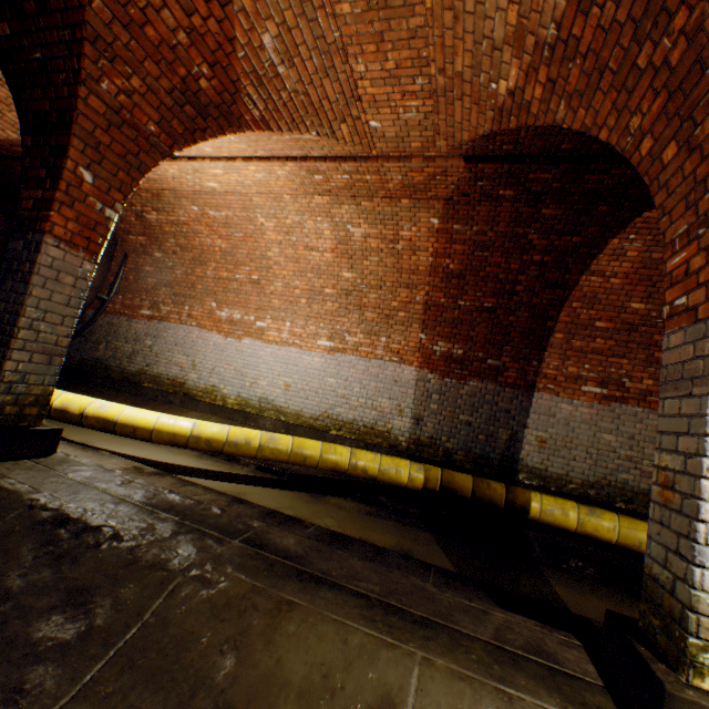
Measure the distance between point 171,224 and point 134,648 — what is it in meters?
8.40

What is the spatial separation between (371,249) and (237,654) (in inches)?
245

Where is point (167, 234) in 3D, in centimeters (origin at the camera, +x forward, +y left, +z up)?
(830, 437, 281)

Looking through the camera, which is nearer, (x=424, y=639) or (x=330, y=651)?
(x=330, y=651)

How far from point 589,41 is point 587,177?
235 cm

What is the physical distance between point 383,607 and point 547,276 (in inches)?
226

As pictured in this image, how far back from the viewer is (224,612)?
68.1 inches

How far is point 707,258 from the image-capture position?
1734mm

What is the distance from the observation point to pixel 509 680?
5.20ft

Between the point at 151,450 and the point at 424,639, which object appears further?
the point at 151,450

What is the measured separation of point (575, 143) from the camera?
12.9 ft

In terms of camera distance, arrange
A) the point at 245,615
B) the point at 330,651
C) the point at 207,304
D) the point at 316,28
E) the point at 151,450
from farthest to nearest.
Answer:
1. the point at 207,304
2. the point at 151,450
3. the point at 316,28
4. the point at 245,615
5. the point at 330,651

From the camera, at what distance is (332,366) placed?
7.44 m

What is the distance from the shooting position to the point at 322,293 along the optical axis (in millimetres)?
7547

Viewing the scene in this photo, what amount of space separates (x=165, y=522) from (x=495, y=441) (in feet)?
18.1

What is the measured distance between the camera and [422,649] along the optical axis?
1666 mm

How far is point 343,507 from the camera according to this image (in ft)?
16.3

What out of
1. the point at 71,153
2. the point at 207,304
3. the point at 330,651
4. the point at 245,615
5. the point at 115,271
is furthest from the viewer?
the point at 115,271

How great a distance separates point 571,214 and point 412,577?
5273 millimetres

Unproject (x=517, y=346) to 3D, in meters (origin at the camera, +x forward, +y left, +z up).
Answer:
(6.44, -2.97, 0.15)

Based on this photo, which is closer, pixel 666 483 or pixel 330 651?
pixel 330 651

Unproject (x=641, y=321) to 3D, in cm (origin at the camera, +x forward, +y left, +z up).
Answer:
(577, -468, 53)

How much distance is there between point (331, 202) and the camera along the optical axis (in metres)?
6.25
